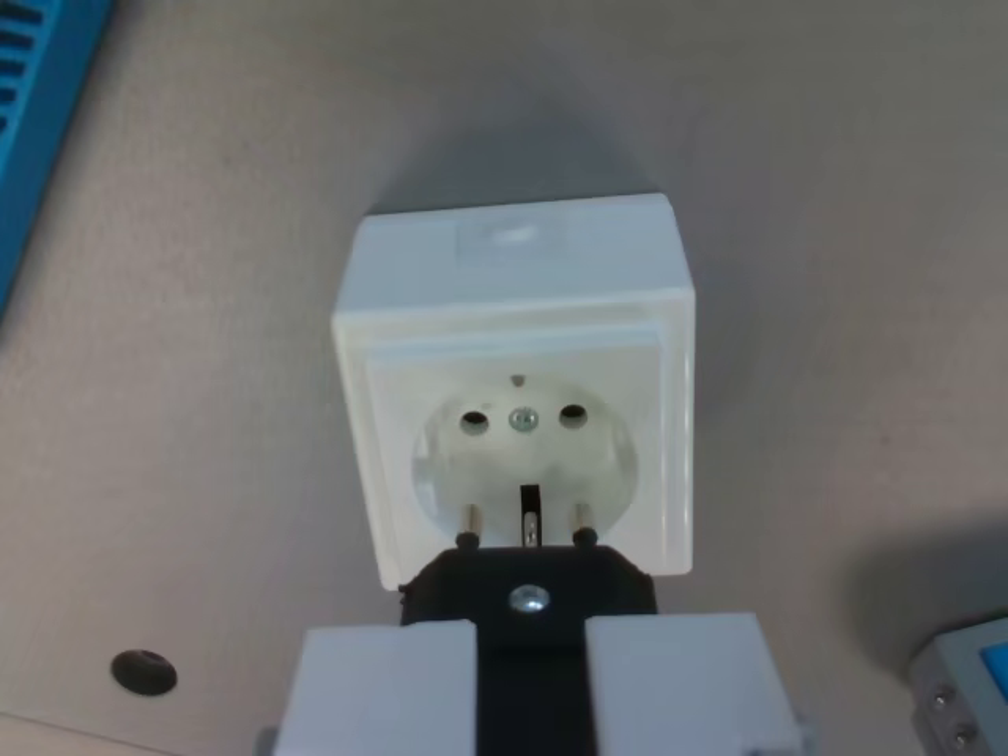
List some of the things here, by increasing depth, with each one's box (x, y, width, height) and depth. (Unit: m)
1. blue plastic container: [0, 0, 113, 312]; 0.153 m
2. white power socket: [332, 194, 363, 395]; 0.158 m

